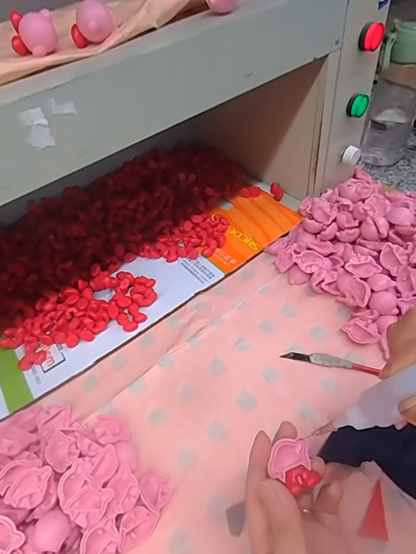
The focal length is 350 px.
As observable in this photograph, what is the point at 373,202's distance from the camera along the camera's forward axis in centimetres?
44.5

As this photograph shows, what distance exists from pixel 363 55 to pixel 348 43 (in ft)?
0.100

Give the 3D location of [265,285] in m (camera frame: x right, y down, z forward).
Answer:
(0.074, 0.011, 0.452)

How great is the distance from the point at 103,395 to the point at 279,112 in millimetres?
428

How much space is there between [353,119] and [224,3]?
253 millimetres

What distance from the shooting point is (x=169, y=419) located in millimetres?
353

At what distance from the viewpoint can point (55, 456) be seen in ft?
1.023

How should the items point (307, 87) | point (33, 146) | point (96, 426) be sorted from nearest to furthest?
point (33, 146)
point (96, 426)
point (307, 87)

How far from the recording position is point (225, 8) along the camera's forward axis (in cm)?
30.2

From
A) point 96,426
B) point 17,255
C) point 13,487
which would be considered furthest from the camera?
point 17,255

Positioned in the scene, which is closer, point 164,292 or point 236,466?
point 236,466

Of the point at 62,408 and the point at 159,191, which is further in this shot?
the point at 159,191

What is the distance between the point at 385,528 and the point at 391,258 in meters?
0.263

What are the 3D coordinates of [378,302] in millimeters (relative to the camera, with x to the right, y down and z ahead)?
(189, 28, 392)

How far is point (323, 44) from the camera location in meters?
0.364

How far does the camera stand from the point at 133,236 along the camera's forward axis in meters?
0.495

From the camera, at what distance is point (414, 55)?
477 mm

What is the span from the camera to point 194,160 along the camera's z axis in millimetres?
625

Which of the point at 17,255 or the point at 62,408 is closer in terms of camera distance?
the point at 62,408

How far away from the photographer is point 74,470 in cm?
30.4

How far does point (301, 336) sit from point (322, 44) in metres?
0.312

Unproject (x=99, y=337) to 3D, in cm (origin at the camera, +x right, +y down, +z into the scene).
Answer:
(-12.7, 7.1, 40.7)

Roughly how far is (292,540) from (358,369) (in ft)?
0.639
